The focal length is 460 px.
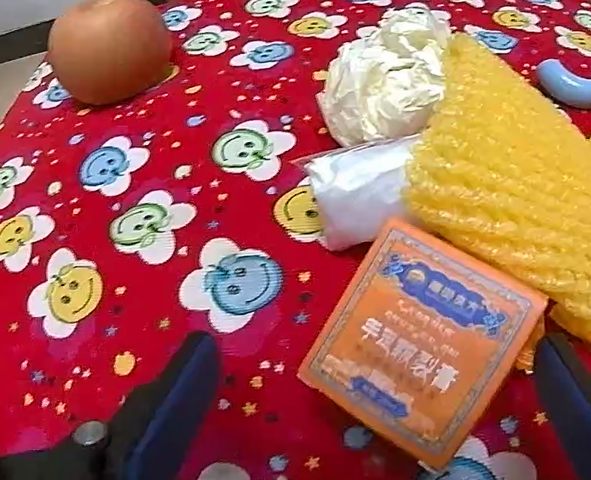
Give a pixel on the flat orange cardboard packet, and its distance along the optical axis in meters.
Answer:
[420, 343], 0.099 meters

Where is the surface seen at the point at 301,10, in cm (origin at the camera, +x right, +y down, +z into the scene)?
(-0.1, -16.2, 30.1)

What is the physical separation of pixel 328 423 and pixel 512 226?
8.2cm

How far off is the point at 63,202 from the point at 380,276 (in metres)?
0.171

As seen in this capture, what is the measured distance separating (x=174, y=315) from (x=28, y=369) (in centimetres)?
6.7

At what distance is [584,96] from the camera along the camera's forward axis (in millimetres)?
202

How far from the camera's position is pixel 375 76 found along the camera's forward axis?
0.185 metres

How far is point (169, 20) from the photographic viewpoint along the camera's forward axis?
314mm

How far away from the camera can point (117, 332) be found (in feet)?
0.537

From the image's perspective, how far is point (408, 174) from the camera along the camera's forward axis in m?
0.108

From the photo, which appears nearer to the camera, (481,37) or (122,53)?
(122,53)

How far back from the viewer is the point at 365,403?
4.01 inches

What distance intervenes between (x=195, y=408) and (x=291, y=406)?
0.164ft

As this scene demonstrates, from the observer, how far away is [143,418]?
8.2cm

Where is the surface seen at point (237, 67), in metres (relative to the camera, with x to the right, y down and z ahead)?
(-0.037, -0.102, 0.261)

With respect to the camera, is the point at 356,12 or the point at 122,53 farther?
the point at 356,12

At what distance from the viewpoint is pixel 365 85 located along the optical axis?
18.4 centimetres

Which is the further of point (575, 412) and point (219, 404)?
point (219, 404)
